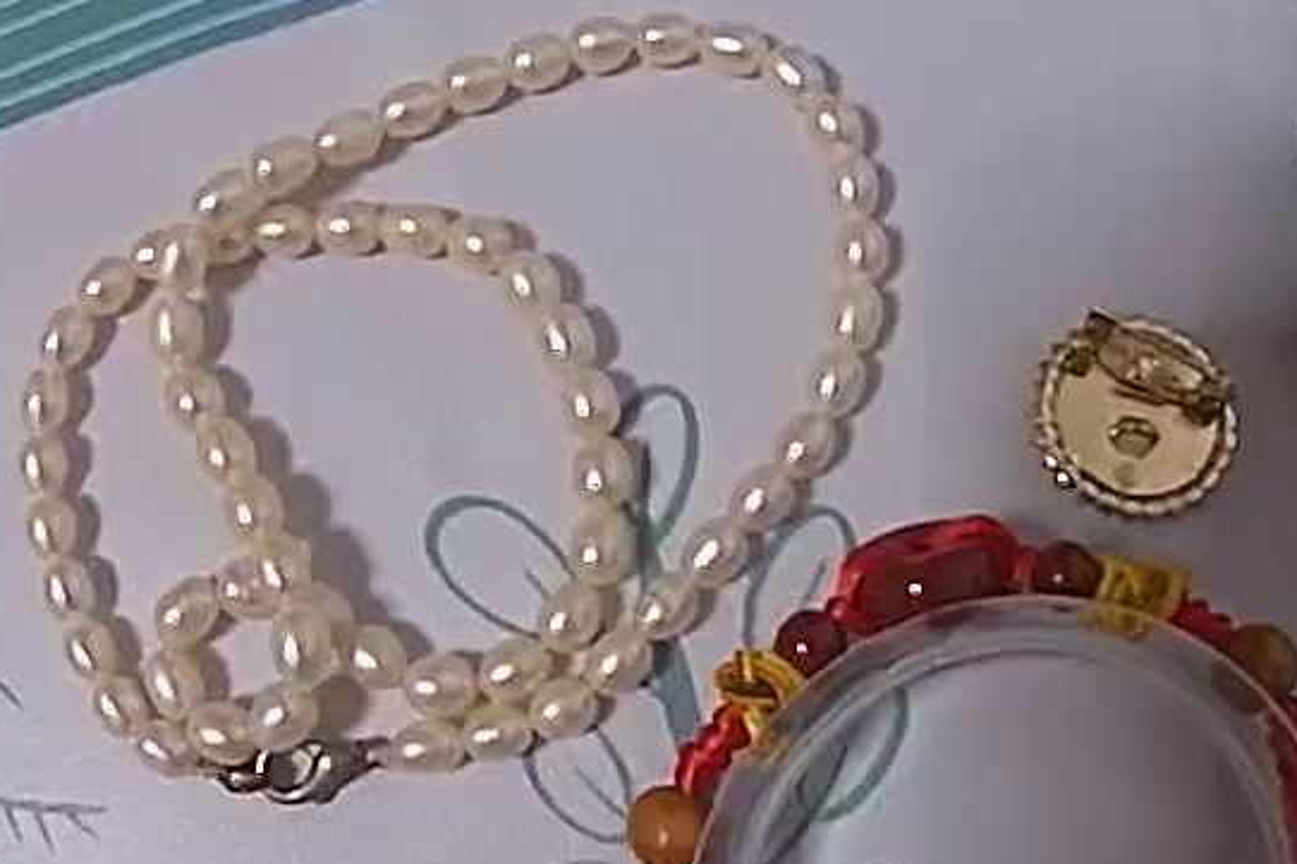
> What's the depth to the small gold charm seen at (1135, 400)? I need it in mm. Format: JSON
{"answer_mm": 129}
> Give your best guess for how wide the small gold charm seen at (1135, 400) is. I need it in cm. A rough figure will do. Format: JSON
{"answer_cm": 2}
